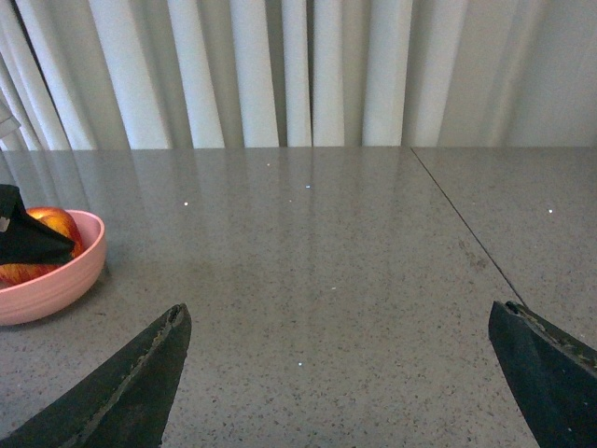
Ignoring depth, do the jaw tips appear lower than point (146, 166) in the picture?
Yes.
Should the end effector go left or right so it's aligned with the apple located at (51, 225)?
Left.
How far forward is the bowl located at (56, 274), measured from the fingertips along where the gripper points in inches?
6.3 inches.
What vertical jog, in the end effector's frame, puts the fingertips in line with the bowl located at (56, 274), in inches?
Down: 4.3 inches.
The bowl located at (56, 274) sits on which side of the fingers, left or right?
Left.
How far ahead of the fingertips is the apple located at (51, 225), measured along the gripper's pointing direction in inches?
8.8 inches.
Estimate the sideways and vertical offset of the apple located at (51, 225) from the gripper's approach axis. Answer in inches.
Left: 9.5 inches, down: 4.0 inches.
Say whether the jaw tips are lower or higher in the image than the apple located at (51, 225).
Lower.
